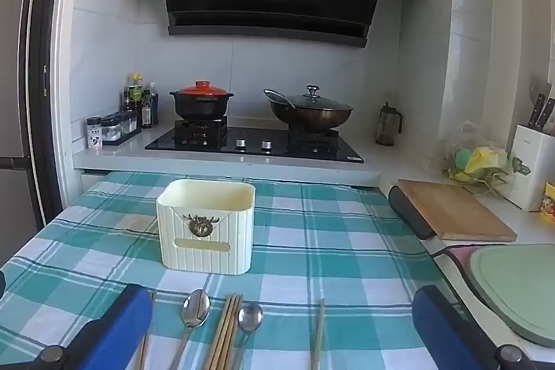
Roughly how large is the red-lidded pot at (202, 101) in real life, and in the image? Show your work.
Actual size ~ 20.3 cm
Edges: (174, 101), (228, 101)
Size in the image = 228 - 174 = 54 px
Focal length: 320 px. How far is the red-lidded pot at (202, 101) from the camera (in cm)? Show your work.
Distance = focal length * actual size / size in the image = 320 * 20.3 / 54 = 120.3 cm
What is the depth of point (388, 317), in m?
0.453
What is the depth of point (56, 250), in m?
0.516
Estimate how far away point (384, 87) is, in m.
1.409
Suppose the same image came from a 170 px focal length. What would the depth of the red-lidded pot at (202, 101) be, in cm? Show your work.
Distance = focal length * actual size / size in the image = 170 * 20.3 / 54 = 63.9 cm
